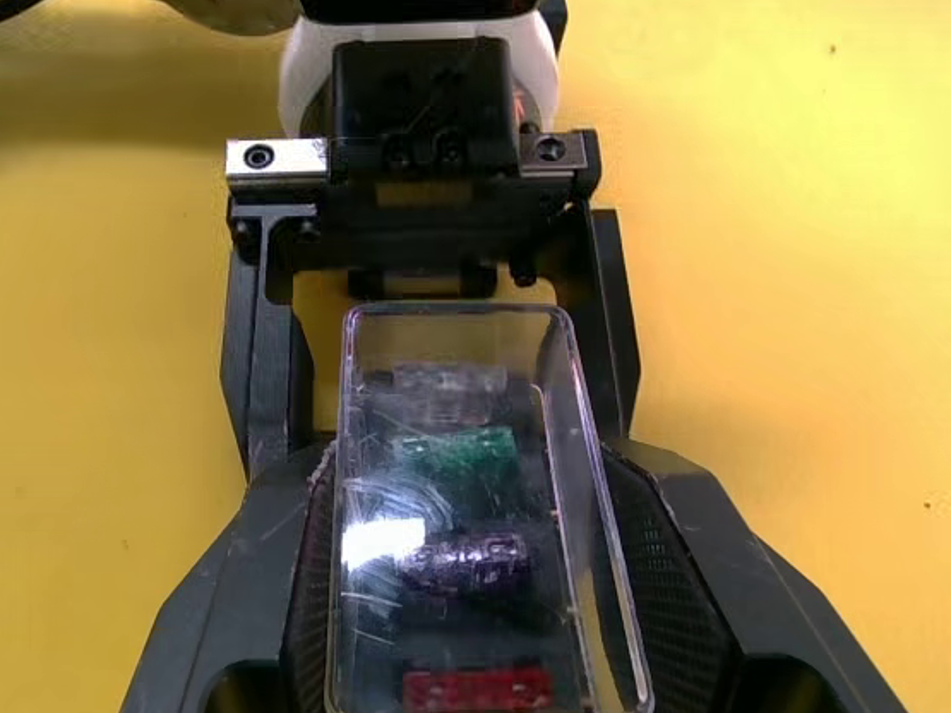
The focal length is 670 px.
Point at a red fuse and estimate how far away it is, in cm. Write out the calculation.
Location: (511, 689)
Opposite edges: (403, 694), (552, 689)
Span in the image = sqrt((552 - 403)^2 + (694 - 689)^2) = 149 px
True span: about 1.7 cm
Distance from the camera = focal length * true span / span in the image = 670 * 1.7 / 149 = 7.6 cm
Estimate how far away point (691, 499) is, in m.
0.075
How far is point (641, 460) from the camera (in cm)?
8.8
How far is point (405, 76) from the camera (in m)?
0.125
